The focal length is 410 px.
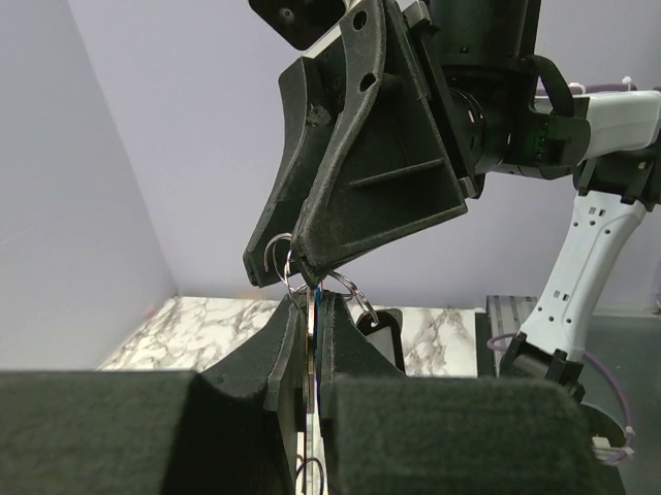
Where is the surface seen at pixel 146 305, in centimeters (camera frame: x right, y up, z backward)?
(-43.4, -12.3, -93.1)

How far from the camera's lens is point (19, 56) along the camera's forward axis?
0.653 meters

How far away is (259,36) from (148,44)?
223 millimetres

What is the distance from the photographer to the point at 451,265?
806 mm

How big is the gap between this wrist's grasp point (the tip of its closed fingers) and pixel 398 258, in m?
0.693

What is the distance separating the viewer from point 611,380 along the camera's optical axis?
23.39 inches

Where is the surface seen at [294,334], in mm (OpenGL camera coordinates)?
(-10, -22, -108)

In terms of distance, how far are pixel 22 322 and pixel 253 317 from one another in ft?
1.330

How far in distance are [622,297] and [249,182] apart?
742 mm

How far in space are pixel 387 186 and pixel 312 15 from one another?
0.386ft

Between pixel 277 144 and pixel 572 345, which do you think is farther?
pixel 277 144

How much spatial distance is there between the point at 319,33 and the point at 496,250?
2.107 ft

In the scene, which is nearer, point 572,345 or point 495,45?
point 495,45

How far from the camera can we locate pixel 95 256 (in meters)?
0.798

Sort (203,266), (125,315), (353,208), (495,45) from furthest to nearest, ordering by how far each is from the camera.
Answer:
(203,266), (125,315), (495,45), (353,208)

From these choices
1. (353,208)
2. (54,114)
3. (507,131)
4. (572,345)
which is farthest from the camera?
(54,114)

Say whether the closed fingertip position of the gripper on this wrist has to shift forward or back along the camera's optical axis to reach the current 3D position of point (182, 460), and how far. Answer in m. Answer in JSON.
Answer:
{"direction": "back", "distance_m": 0.109}

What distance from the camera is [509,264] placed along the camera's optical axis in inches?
30.54

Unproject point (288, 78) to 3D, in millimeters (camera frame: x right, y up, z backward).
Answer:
(-23, 89, -206)

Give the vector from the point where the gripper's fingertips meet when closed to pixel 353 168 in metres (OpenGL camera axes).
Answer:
(0.014, 0.050, -0.002)

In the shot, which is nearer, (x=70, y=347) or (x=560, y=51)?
(x=560, y=51)

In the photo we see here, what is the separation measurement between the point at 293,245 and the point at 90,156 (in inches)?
32.41

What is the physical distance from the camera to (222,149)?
2.651 ft

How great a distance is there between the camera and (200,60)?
730 millimetres

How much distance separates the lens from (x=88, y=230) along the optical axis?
78.1cm

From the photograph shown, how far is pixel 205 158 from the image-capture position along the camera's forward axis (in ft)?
2.721

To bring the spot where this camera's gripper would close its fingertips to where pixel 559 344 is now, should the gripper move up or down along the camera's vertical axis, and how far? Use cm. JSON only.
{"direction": "down", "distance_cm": 8.8}
